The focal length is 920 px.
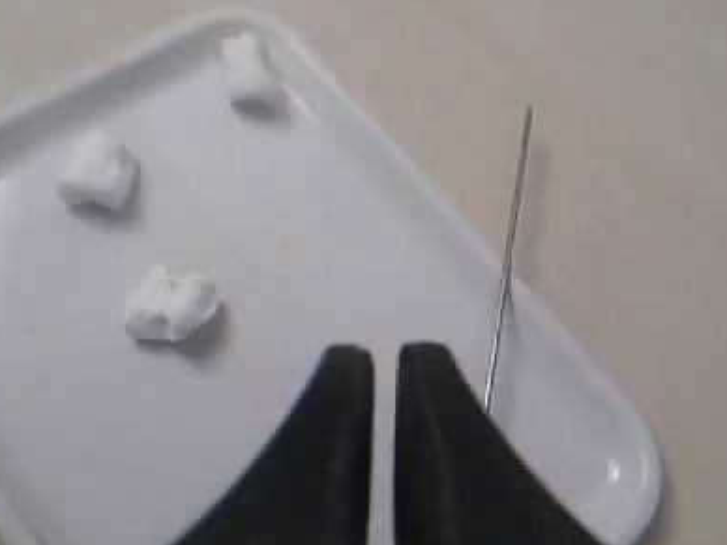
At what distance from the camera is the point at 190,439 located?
12.69 inches

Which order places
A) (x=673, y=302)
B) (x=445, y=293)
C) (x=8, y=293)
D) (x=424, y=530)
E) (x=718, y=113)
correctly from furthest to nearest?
(x=718, y=113) → (x=673, y=302) → (x=445, y=293) → (x=8, y=293) → (x=424, y=530)

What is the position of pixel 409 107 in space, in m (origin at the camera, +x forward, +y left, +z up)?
(0.403, -0.020, 0.073)

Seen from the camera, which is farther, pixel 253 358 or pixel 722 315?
pixel 722 315

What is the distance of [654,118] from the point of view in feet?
1.42

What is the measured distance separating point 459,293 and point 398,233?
0.113ft

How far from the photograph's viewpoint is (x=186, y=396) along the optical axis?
32.8 cm

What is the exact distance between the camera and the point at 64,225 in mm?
345

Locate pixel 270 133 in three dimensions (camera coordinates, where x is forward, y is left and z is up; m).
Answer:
(0.379, 0.038, 0.057)

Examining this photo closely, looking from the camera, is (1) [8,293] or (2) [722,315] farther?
(2) [722,315]

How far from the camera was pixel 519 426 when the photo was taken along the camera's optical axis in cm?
34.9

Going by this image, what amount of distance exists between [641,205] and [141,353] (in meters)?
0.22

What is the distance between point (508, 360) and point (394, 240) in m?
0.06

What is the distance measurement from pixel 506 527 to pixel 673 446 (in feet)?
1.00

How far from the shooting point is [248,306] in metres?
0.35

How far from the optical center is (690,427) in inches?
14.43

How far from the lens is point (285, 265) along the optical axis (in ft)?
1.17

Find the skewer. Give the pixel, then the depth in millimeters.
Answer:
(512, 221), 389 millimeters
